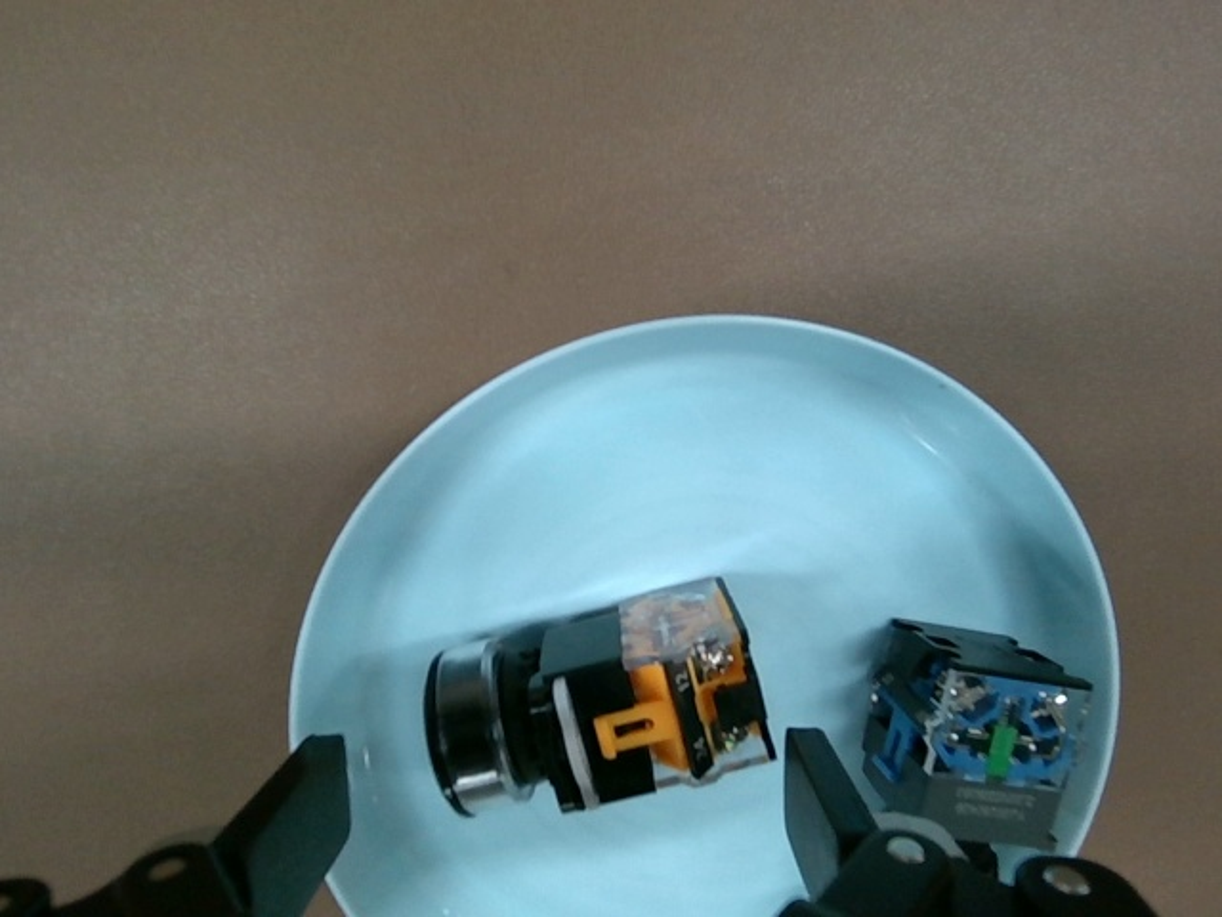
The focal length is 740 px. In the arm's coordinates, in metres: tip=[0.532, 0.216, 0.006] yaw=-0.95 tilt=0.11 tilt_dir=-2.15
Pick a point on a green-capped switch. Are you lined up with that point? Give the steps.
Green-capped switch: pixel (980, 736)
Spot straight below the gripper: (570, 746)
Gap right in the picture ≈ 0.088 m
Gap up in the picture ≈ 0.005 m
Picture right, in the arm's axes = (cos(yaw), sin(yaw)) = (cos(-0.95), sin(-0.95)) = (0.582, -0.813)
Picture up, in the arm's axes = (-sin(yaw), cos(yaw)) = (0.813, 0.582)
Move = gap right × picture right + gap up × picture up = 0.088 × (0.582, -0.813) + 0.005 × (0.813, 0.582) = (0.055, -0.069) m
Goal = tip + move = (0.532, 0.216) + (0.055, -0.069) = (0.587, 0.147) m
Length of the move = √(0.055² + (-0.069)²) = 0.088 m
Lined up (within 0.02 m)? 0.088 ≥ 0.02, so no
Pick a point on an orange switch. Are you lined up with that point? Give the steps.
Orange switch: pixel (611, 698)
Spot straight below the gripper: (570, 746)
Gap right in the picture ≈ 0.010 m
Gap up in the picture ≈ 0.020 m
Picture right, in the arm's axes = (cos(yaw), sin(yaw)) = (cos(-0.95), sin(-0.95)) = (0.582, -0.813)
Picture up, in the arm's axes = (-sin(yaw), cos(yaw)) = (0.813, 0.582)
Move = gap right × picture right + gap up × picture up = 0.010 × (0.582, -0.813) + 0.020 × (0.813, 0.582) = (0.022, 0.004) m
Goal = tip + move = (0.532, 0.216) + (0.022, 0.004) = (0.554, 0.220) m
Length of the move = √(0.022² + 0.004²) = 0.022 m
Lined up (within 0.02 m)? 0.022 ≥ 0.02, so no
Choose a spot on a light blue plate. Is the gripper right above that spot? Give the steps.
Light blue plate: pixel (764, 459)
Spot straight below the gripper: (570, 746)
Gap right in the picture ≈ 0.047 m
Gap up in the picture ≈ 0.060 m
Picture right, in the arm's axes = (cos(yaw), sin(yaw)) = (cos(-0.95), sin(-0.95)) = (0.582, -0.813)
Picture up, in the arm's axes = (-sin(yaw), cos(yaw)) = (0.813, 0.582)
Move = gap right × picture right + gap up × picture up = 0.047 × (0.582, -0.813) + 0.060 × (0.813, 0.582) = (0.076, -0.003) m
Goal = tip + move = (0.532, 0.216) + (0.076, -0.003) = (0.608, 0.213) m
Length of the move = √(0.076² + (-0.003)²) = 0.076 m
Lined up (within 0.02 m)? 0.076 ≥ 0.02, so no
